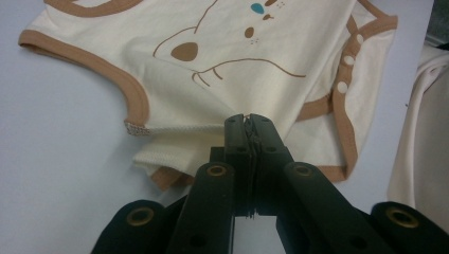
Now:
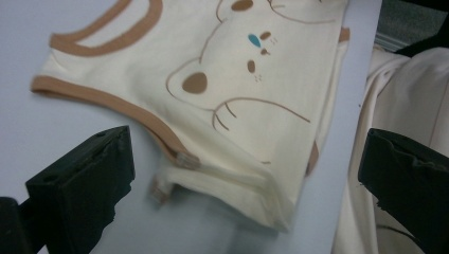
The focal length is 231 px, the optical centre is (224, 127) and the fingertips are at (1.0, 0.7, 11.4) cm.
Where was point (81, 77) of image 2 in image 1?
[70, 36]
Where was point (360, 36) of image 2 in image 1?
[410, 26]
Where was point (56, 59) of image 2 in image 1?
[49, 16]
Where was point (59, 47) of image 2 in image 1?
[54, 3]
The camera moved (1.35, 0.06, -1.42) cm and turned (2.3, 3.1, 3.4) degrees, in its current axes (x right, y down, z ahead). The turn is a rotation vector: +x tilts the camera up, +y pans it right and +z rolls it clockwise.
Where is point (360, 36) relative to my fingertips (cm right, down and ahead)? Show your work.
Match in image 1: (410, 26)
Lens distortion: small
With the camera's turn undone = (410, 26) rotated by (-2.3, -3.1, -3.4) degrees = (382, 31)
Shift in x = 382 - 360 = 22 px
Pixels from centre = 382 - 224 = 158 px
Depth = (focal length * move right - pixels from centre * move ahead) / shift = (231 * 1.35 - 158 * (-1.42)) / 22 = (311.85 - (-224.36)) / 22 = 536.21 / 22 = 24.4 cm
Right of the camera: about 14.5 cm
Down from the camera: about -9.7 cm
From the fingertips = (right, down, depth) - fingertips = (14.5, -9.7, 24.4) - (1.0, 0.7, 11.4) = (13.5, -10.4, 13.0) cm
Between the fingers? no
